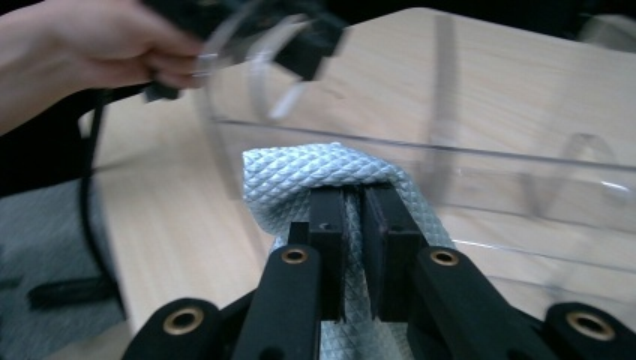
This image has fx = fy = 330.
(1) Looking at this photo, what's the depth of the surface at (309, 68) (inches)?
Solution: ~7.3 inches
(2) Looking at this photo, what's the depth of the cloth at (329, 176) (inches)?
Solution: ~3.7 inches
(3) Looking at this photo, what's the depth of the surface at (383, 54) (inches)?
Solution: ~18.3 inches
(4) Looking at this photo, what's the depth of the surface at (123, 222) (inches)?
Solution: ~10.1 inches
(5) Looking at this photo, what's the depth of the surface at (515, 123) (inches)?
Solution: ~12.4 inches
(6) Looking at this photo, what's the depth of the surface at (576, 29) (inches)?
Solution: ~57.7 inches
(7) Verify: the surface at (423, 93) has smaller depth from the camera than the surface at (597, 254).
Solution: No
